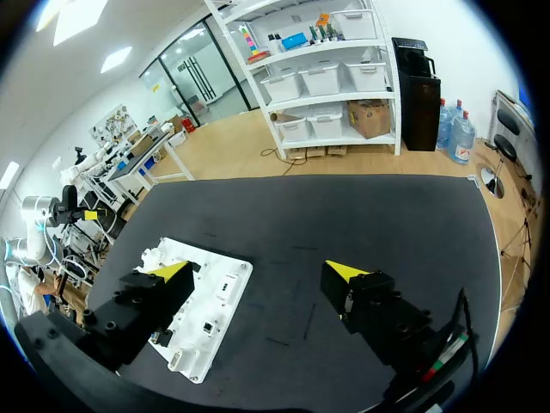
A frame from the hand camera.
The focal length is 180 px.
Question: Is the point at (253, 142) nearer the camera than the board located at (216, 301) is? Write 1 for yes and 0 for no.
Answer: 0

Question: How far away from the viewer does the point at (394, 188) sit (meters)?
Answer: 0.289

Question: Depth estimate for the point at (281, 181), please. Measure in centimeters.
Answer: 42.9

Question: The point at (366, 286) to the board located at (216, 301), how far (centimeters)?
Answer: 28.0

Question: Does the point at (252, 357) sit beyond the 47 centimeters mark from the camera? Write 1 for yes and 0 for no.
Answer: 0

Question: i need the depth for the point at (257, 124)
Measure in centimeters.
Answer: 250.9

